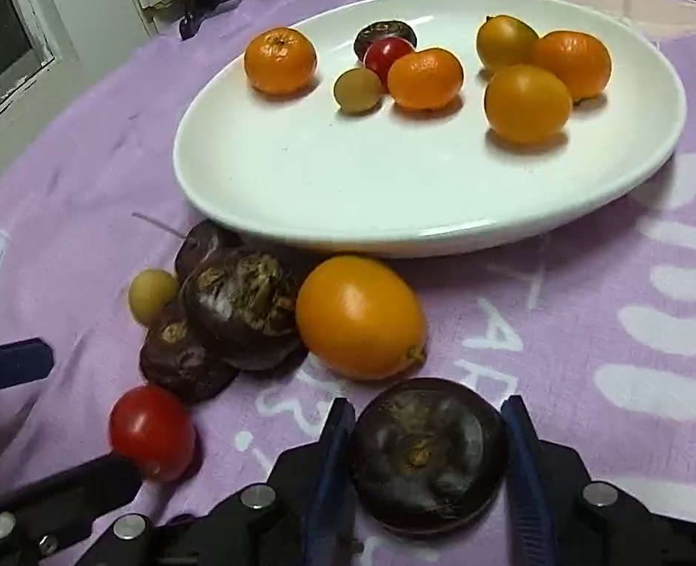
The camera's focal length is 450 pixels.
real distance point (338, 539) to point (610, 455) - 8.0 centimeters.
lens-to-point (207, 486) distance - 13.3 centimeters.
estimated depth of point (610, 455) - 10.3 centimeters.
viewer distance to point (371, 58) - 22.7 centimeters.
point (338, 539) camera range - 11.3 centimeters.
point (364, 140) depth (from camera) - 21.5 centimeters.
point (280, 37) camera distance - 24.3 centimeters.
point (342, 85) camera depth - 22.0 centimeters.
